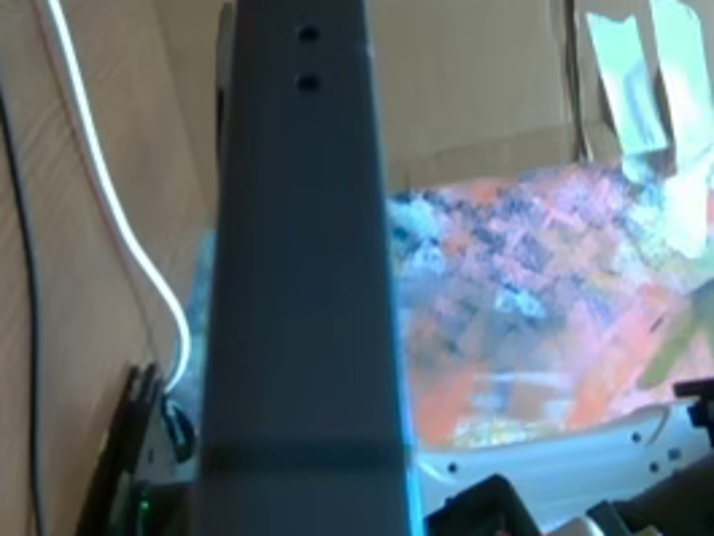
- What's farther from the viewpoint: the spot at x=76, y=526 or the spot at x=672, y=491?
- The spot at x=76, y=526 is deeper.
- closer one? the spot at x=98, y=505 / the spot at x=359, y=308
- It looks like the spot at x=359, y=308 is nearer.
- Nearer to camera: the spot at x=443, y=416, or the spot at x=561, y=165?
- Looks like the spot at x=561, y=165.
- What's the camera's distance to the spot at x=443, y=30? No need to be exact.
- About 38 inches from the camera.
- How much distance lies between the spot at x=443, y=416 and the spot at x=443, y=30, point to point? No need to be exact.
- 21 inches or so.
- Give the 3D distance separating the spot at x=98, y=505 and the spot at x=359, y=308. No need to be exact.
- roughly 20 inches
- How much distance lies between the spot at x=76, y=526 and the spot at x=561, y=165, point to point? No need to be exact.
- Straight line: 29 inches.
